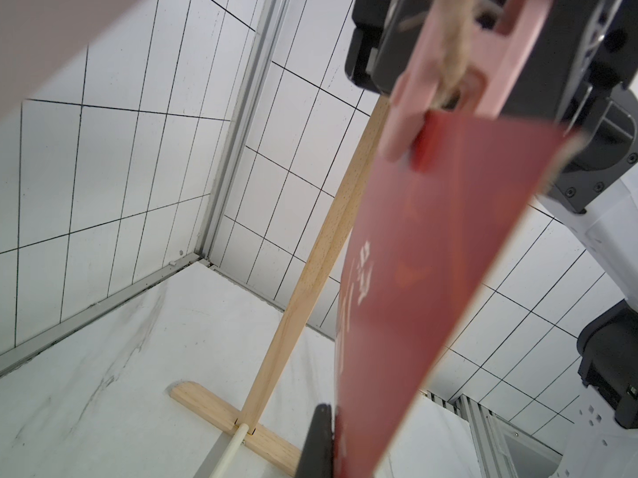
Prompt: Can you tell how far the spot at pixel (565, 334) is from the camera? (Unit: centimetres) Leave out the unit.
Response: 57.9

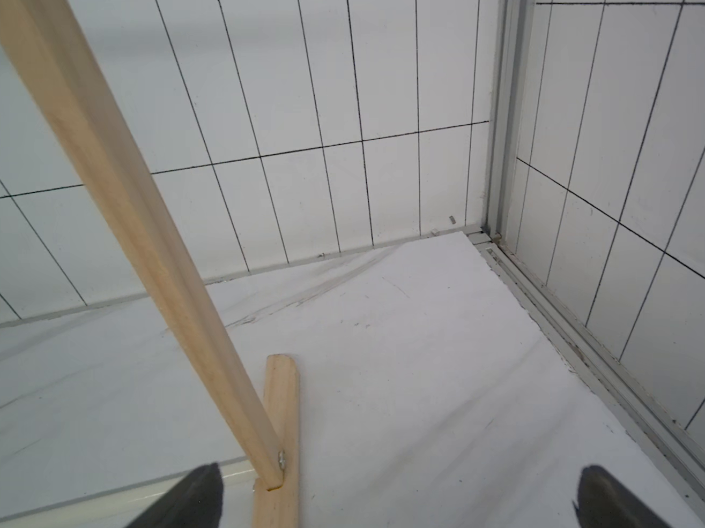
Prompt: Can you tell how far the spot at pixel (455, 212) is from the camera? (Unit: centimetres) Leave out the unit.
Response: 51.7

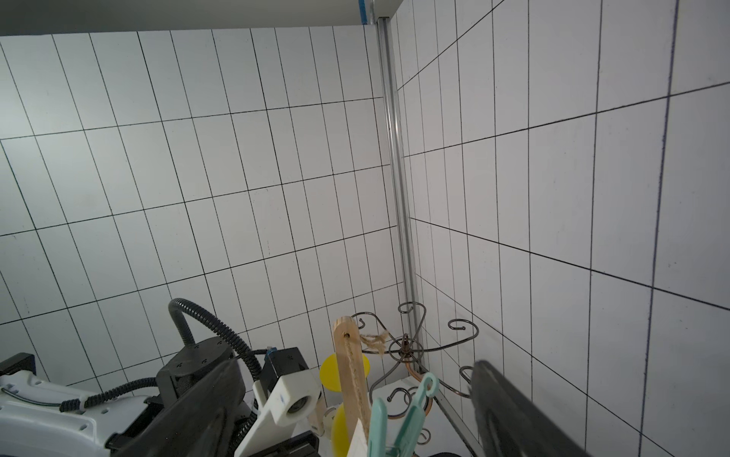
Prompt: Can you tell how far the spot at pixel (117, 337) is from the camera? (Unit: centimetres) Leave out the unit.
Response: 59.9

